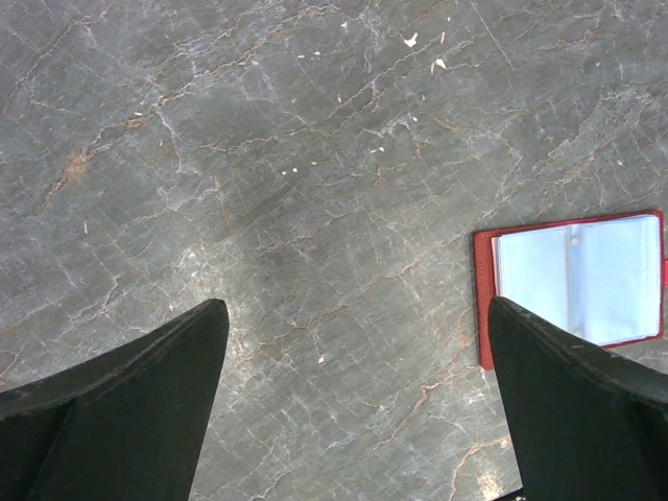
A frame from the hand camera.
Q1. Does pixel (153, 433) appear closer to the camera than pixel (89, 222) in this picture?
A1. Yes

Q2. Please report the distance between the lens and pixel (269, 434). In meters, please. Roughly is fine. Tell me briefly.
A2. The depth of pixel (269, 434) is 0.32 meters.

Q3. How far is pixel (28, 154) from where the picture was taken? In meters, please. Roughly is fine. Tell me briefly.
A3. The range from the camera to pixel (28, 154) is 0.29 meters.

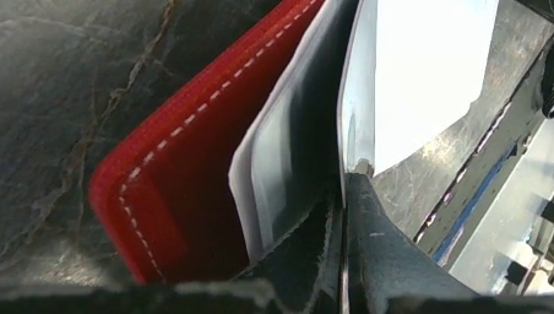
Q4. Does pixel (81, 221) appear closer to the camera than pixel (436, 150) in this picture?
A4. Yes

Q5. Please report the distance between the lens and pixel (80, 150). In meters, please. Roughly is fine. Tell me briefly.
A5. The depth of pixel (80, 150) is 0.10 meters.

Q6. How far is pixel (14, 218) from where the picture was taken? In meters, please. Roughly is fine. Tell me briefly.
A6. The range from the camera to pixel (14, 218) is 0.09 meters.

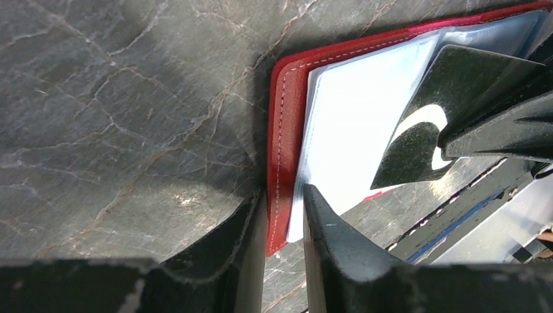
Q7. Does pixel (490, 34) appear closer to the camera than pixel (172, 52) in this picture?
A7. No

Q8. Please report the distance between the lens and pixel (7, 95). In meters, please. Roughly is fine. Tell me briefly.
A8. The depth of pixel (7, 95) is 0.08 meters.

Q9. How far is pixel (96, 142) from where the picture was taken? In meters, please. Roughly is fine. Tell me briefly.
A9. The range from the camera to pixel (96, 142) is 0.10 meters.

